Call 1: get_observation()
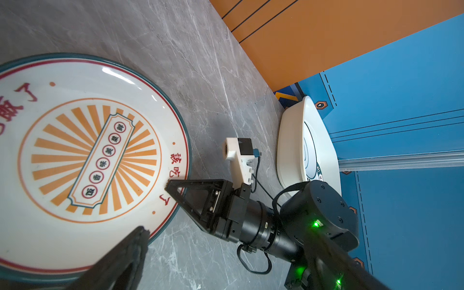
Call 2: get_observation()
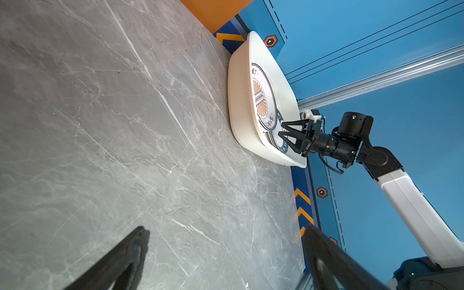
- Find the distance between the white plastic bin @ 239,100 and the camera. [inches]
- 15.4 inches
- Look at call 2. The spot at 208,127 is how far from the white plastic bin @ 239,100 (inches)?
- 4.0 inches
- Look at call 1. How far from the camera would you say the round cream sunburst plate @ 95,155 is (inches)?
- 7.1 inches
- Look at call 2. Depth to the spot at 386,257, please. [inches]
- 23.5 inches
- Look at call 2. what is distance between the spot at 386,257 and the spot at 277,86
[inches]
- 28.5 inches
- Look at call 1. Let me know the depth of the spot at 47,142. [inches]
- 6.1 inches
